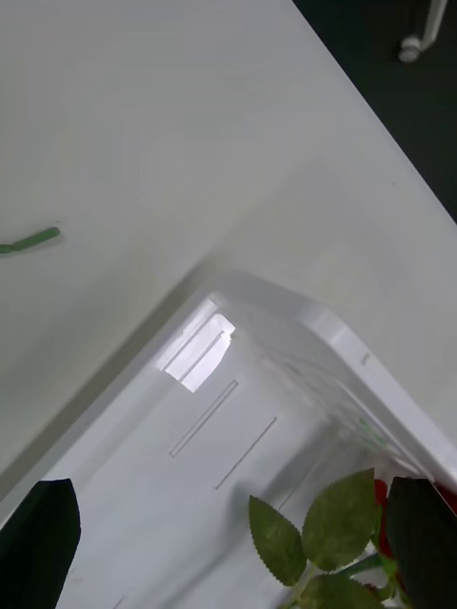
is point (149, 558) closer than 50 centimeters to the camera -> yep
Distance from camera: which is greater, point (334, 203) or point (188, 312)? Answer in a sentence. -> Comparing point (188, 312) and point (334, 203), the more distant object is point (334, 203).
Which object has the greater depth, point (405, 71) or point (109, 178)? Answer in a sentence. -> In this photo, of point (405, 71) and point (109, 178), the more distant one is point (405, 71).
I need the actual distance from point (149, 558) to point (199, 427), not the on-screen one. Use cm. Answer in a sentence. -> Point (149, 558) and point (199, 427) sit about 10.9 centimeters from each other.
